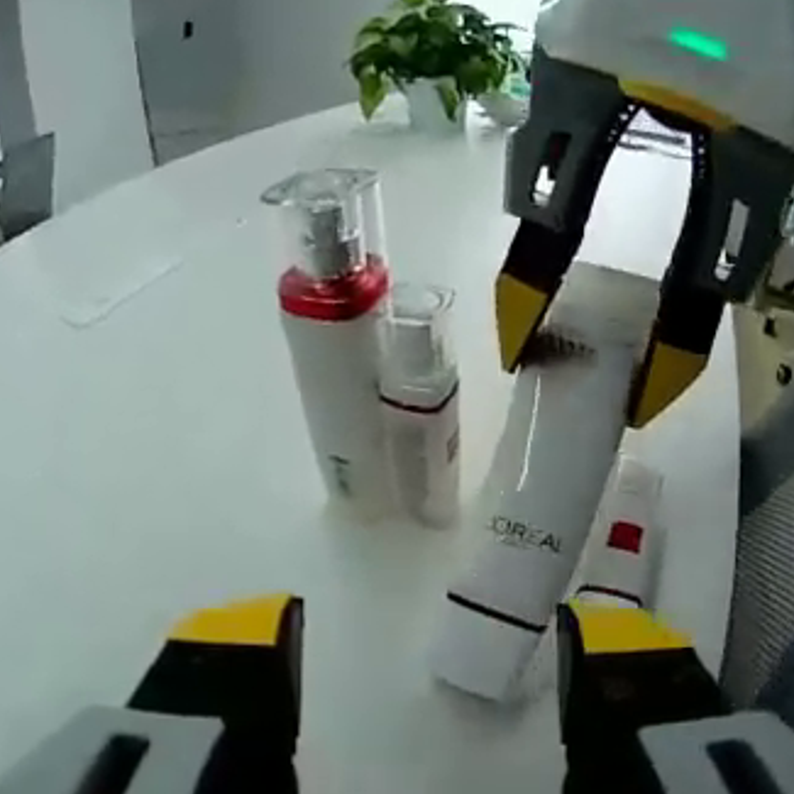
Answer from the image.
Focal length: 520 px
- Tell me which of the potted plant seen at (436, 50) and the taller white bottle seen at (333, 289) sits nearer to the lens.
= taller white bottle
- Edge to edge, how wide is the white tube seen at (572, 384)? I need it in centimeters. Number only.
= 4.1
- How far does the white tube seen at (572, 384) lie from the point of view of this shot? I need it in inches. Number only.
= 7.4
